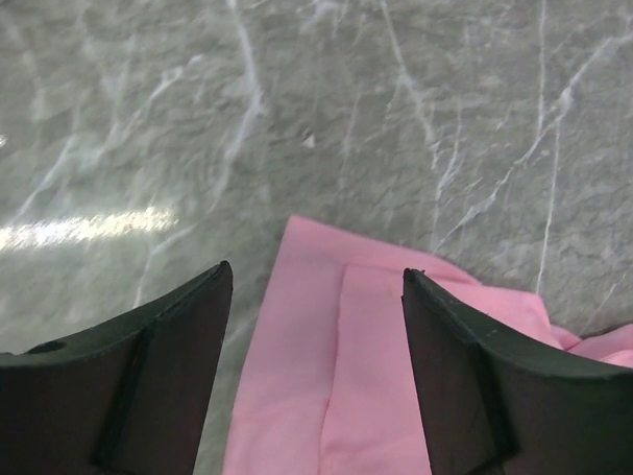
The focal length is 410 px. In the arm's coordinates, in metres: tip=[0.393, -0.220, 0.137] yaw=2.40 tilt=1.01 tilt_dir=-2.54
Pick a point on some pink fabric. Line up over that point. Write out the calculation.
Pink fabric: at (325, 406)
Going straight down, the gripper lands at: (263, 269)
Error right in the image ≈ 0.044 m
Error up in the image ≈ -0.091 m
Image right, in the arm's axes = (cos(yaw), sin(yaw)) = (cos(2.40), sin(2.40)) = (-0.737, 0.675)
Image up, in the arm's axes = (-sin(yaw), cos(yaw)) = (-0.675, -0.737)
Move = error right × image right + error up × image up = 0.044 × (-0.737, 0.675) + (-0.091) × (-0.675, -0.737) = (0.029, 0.097) m
Target = tip + move = (0.393, -0.220) + (0.029, 0.097) = (0.422, -0.123) m
Length of the move = √(0.029² + 0.097²) = 0.101 m
Lined up to begin with (within 0.02 m)? 0.101 ≥ 0.02, so no
